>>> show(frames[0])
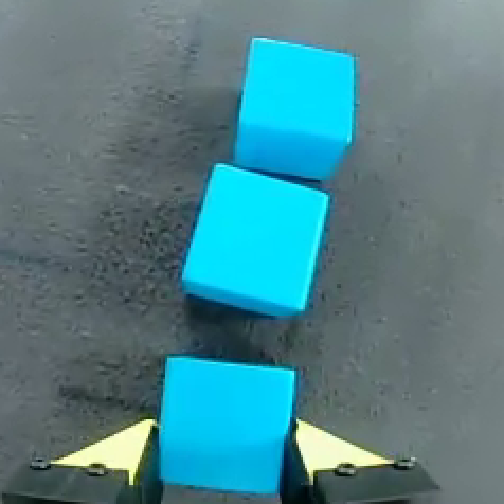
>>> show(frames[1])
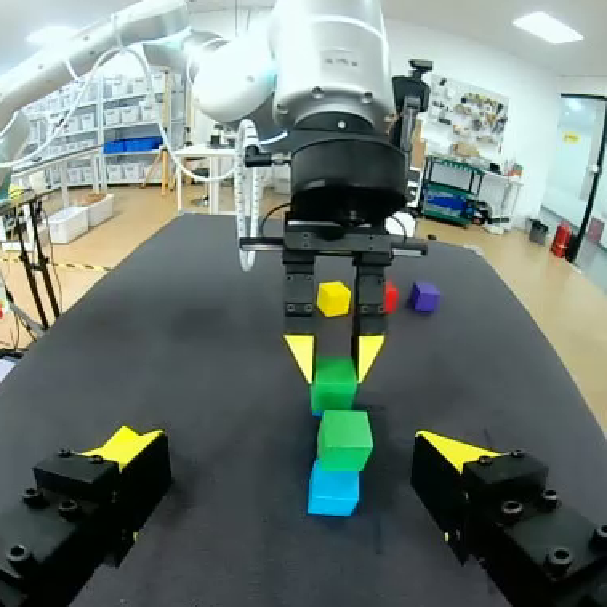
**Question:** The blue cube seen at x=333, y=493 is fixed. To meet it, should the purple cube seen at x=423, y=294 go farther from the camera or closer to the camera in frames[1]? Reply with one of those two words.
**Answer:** closer

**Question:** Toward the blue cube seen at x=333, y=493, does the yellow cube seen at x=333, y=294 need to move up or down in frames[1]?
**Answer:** down

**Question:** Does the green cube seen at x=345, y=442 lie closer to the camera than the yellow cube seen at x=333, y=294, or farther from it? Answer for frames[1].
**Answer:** closer

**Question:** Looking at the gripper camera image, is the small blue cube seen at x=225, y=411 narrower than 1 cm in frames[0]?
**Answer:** nope

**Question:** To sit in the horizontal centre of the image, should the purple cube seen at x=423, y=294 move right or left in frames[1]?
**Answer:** left

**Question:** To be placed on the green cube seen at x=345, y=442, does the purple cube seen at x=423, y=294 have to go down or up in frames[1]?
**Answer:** down

